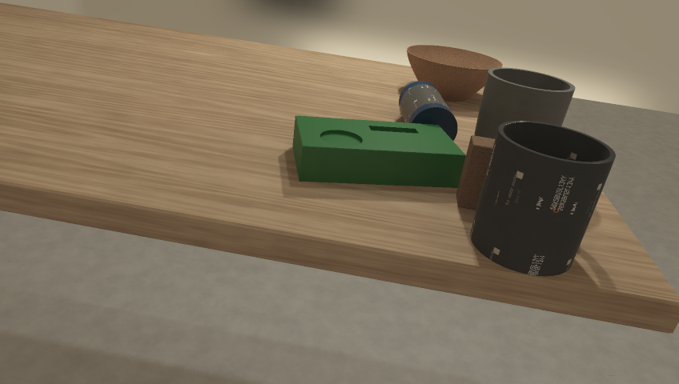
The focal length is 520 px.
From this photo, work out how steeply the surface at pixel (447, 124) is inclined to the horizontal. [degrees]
90 degrees.
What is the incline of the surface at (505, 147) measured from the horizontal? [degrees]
90 degrees.
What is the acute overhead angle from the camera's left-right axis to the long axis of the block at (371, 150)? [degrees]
9 degrees.
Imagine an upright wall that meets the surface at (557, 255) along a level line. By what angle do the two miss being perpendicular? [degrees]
89 degrees.
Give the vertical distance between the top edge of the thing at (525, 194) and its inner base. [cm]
10 cm.
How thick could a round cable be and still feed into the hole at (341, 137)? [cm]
4 cm.
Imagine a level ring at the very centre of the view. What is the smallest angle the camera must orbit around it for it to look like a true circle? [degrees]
63 degrees.
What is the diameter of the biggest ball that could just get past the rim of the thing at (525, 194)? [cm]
8 cm.
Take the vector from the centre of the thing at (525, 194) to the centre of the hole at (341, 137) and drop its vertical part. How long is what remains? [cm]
19 cm.
